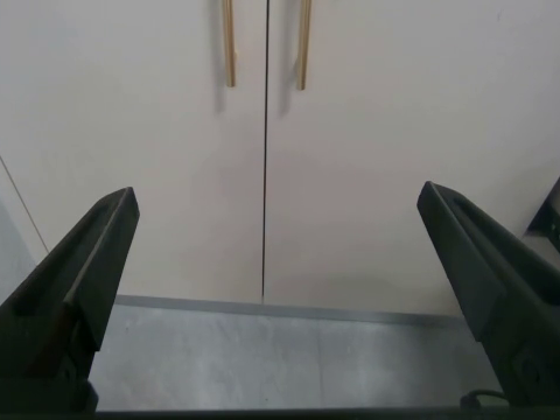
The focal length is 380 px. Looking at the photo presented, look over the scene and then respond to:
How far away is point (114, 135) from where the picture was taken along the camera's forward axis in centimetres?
50.9

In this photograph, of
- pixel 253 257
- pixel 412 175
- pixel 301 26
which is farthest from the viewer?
pixel 253 257

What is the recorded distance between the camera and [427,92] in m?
0.476

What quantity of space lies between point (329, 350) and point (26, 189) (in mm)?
664

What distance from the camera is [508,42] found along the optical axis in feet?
1.437

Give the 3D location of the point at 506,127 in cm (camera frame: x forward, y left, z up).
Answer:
(50.9, -29.2, 10.6)

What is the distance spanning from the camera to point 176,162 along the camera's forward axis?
0.541 meters

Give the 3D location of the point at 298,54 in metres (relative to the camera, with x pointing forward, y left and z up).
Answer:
(0.426, -0.020, 0.173)

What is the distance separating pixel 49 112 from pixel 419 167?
0.512 m

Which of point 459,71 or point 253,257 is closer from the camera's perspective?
point 459,71

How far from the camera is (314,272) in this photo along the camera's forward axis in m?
0.713

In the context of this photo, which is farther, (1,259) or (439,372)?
(439,372)

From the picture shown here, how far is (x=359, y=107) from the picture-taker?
0.489 m

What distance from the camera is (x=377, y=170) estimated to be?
555 mm

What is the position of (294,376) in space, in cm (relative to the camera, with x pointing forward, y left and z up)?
(78.9, -3.0, -34.7)

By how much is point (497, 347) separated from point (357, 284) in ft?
2.161

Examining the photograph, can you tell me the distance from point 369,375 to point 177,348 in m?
0.412

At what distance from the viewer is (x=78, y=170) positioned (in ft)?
1.793

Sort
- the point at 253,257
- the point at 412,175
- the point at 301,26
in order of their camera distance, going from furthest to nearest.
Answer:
1. the point at 253,257
2. the point at 412,175
3. the point at 301,26

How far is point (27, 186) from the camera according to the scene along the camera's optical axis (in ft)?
1.845

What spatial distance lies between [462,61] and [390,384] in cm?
62.7

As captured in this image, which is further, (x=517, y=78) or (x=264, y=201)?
(x=264, y=201)

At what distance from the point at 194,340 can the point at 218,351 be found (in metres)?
0.063
